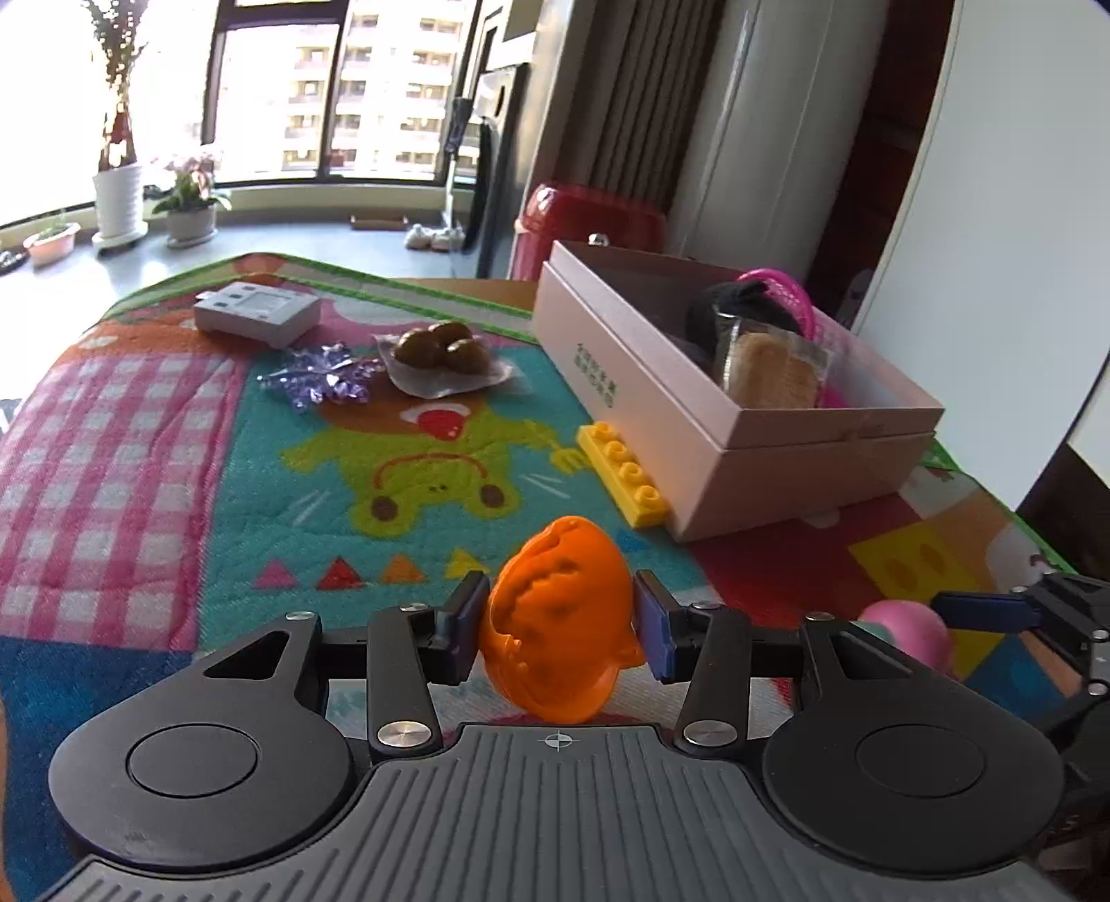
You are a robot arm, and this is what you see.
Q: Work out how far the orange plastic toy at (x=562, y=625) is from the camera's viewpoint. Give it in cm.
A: About 12.0cm from the camera.
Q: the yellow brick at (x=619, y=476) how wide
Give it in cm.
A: 1.9cm
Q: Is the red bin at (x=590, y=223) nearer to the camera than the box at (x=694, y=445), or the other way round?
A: The nearer one is the box.
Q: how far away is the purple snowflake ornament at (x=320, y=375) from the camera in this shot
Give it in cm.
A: The purple snowflake ornament at (x=320, y=375) sits about 25.3cm away.
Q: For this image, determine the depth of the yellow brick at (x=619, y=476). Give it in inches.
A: Around 9.0in.
